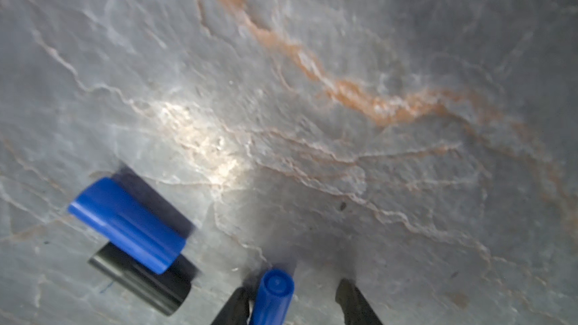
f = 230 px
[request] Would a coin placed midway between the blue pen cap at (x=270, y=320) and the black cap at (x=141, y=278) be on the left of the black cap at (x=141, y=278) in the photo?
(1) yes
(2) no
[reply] 2
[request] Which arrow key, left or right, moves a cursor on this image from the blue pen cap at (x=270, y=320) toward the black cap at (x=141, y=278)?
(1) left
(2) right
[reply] 1
